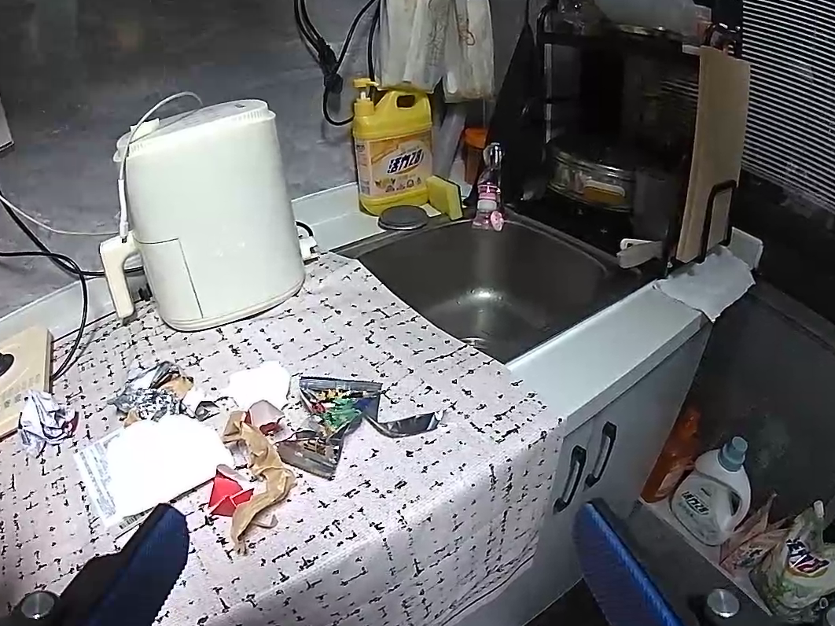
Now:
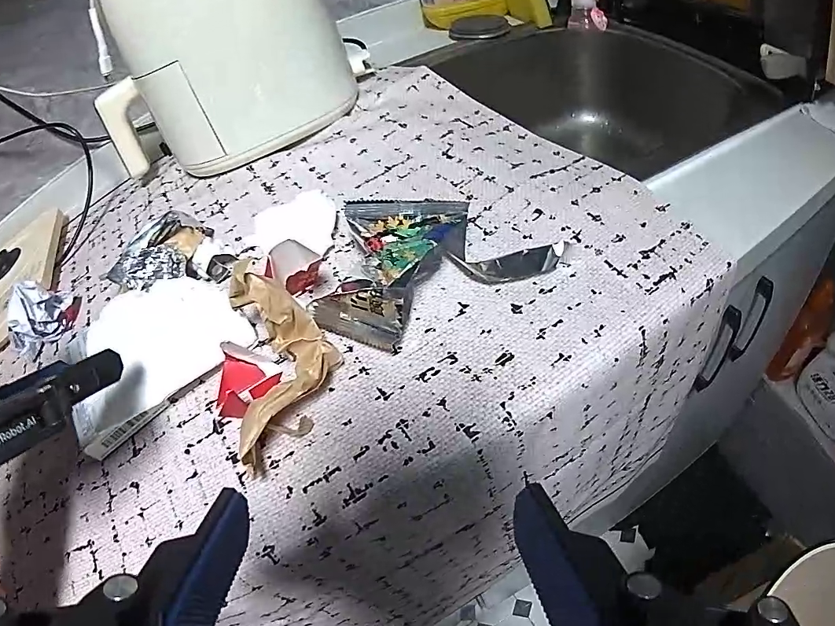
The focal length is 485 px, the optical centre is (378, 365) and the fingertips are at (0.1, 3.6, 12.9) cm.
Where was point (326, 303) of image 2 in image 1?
[286, 444]
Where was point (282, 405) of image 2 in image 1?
[259, 508]
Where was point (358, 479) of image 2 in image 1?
[308, 554]
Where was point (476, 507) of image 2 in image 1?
[383, 582]
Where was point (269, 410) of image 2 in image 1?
[252, 511]
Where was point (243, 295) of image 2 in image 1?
[234, 434]
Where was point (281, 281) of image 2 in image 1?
[256, 428]
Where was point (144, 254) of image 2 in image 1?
[153, 393]
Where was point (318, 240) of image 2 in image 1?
[279, 400]
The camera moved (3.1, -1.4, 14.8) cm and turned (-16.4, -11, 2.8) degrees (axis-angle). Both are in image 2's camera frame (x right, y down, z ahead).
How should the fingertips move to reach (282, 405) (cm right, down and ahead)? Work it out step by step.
In image 1: (259, 508)
Lens distortion: too large to triangulate
Depth ≈ 23.3 cm
Right of the camera = (x - centre x) × depth / focal length = (282 - 378) × 23.3 / 485 = -4.6 cm
Down from the camera = (y - centre y) × depth / focal length = (405 - 365) × 23.3 / 485 = 1.9 cm
Offset = (right, down, depth) - fingertips = (-4.6, 1.9, 23.3) - (0.1, 3.6, 12.9) = (-4.7, -1.7, 10.4) cm
Would closing now pinch that exact spot? no
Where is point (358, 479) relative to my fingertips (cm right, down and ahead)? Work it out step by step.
In image 1: (308, 554)
Lens distortion: too large to triangulate
Depth ≈ 22.8 cm
Right of the camera ≈ -1.0 cm
Down from the camera ≈ 5.5 cm
Offset = (right, down, depth) - fingertips = (-1.0, 5.5, 22.8) - (0.1, 3.6, 12.9) = (-1.1, 1.9, 9.9) cm
Would closing now pinch that exact spot? no
